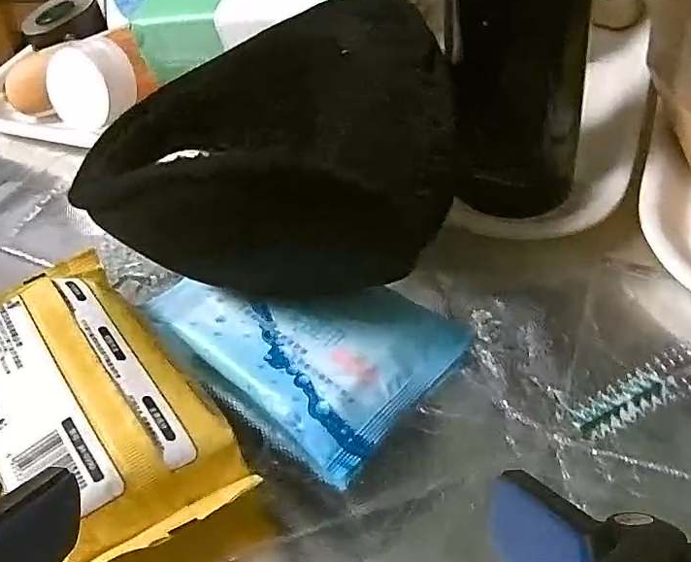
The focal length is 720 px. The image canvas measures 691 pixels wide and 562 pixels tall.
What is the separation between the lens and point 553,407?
10.71 inches

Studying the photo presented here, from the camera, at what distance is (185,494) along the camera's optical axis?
9.09 inches

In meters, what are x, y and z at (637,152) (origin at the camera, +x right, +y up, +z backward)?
(0.152, 0.067, -0.355)

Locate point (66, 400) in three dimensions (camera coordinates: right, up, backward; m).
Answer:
(-0.097, -0.041, -0.239)

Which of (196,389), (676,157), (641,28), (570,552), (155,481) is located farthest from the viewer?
(641,28)

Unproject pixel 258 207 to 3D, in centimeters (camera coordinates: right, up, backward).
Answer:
(-2.9, 2.4, -24.0)

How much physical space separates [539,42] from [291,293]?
144mm

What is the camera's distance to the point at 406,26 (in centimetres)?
25.7

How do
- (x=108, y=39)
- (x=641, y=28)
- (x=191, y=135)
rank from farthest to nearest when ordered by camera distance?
(x=641, y=28) > (x=108, y=39) > (x=191, y=135)

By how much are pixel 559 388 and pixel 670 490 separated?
0.199 ft

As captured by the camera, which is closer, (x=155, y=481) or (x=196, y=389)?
(x=155, y=481)

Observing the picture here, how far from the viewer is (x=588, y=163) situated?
34.9 centimetres

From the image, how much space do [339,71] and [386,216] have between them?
57mm

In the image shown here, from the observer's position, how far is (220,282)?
0.927ft

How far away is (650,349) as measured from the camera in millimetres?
284

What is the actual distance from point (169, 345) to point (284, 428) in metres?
0.068

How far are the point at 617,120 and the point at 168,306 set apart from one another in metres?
0.252

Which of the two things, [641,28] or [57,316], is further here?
[641,28]

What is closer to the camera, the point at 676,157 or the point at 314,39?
the point at 314,39

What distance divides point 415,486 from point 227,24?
23.7 cm

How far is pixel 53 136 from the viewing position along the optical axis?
0.414 m

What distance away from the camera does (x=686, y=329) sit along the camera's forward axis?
0.288 m

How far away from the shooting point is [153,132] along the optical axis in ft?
0.985
